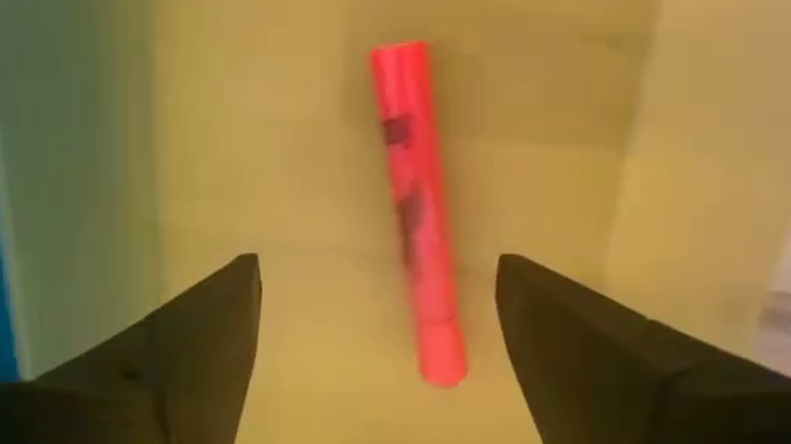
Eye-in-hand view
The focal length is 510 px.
The true width of the red marker at pixel <398, 60> is 15 mm.
The camera sees the red marker at pixel <398, 60> at a depth of 149 mm.
At full length, the red marker at pixel <398, 60> measures close to 112 mm.
